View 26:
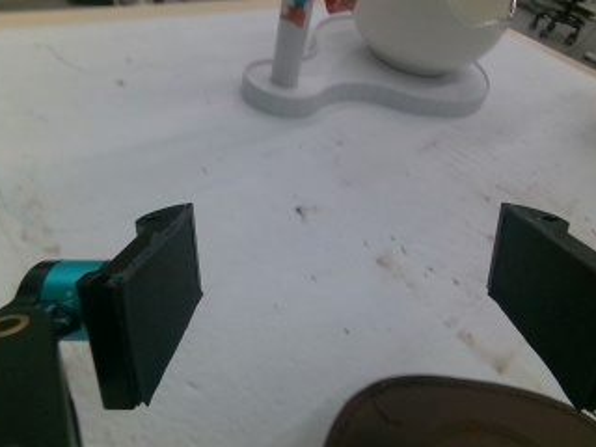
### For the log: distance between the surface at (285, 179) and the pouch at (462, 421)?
14.8 centimeters

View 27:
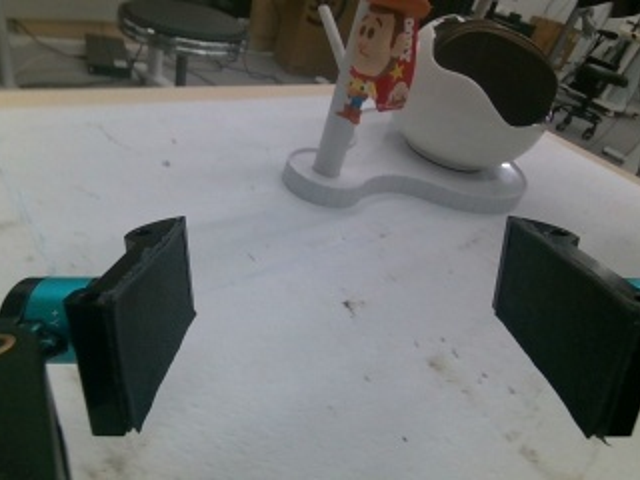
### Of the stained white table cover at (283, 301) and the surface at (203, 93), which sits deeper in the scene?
the surface at (203, 93)

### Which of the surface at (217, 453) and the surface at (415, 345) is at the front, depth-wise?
the surface at (217, 453)

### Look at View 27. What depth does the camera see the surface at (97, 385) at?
6.8 centimeters

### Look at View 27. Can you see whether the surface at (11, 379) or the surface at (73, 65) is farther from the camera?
the surface at (73, 65)

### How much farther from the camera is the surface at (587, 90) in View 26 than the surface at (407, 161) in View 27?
8.8 centimeters

